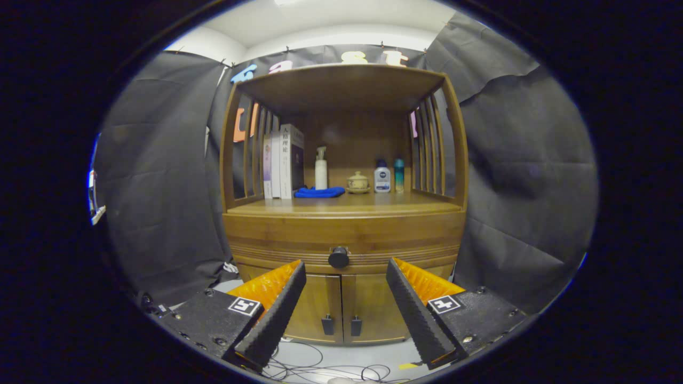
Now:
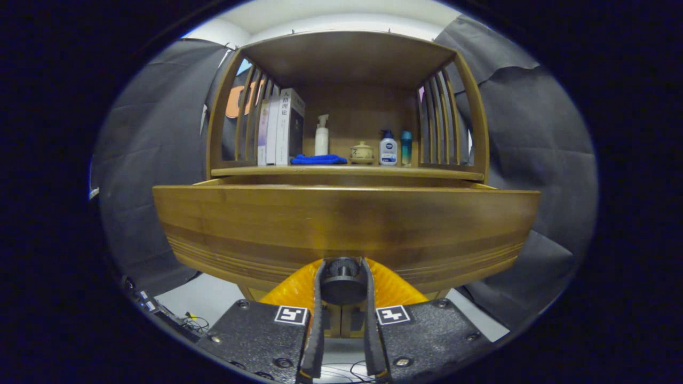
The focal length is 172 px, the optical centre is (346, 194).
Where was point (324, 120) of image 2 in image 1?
[322, 152]
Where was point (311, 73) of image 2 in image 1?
[307, 104]
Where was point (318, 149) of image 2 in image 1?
[318, 181]
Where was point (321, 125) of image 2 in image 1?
[320, 157]
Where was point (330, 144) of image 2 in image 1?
[329, 175]
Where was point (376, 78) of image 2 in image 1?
[369, 106]
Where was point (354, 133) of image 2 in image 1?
[350, 162]
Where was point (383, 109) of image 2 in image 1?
[377, 136]
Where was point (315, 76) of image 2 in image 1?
[311, 107]
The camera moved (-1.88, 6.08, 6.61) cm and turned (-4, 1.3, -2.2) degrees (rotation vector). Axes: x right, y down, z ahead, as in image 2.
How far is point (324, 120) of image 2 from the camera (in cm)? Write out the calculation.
Same point in image 1: (322, 152)
Lens distortion: too large to triangulate
Estimated depth ~ 53.3 cm
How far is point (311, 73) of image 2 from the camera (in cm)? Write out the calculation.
Same point in image 1: (307, 104)
Lens distortion: too large to triangulate
Estimated depth ~ 42.4 cm
